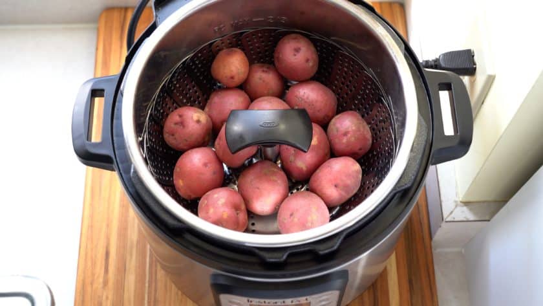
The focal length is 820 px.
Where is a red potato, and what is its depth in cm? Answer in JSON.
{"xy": [306, 159], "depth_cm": 76.9}
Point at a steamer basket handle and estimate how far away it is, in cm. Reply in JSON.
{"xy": [268, 129], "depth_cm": 69.2}
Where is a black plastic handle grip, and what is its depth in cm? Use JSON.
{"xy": [84, 118], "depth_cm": 72.8}
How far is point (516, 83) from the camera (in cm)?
70.2
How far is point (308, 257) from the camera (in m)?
0.673
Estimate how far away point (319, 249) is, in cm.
66.4
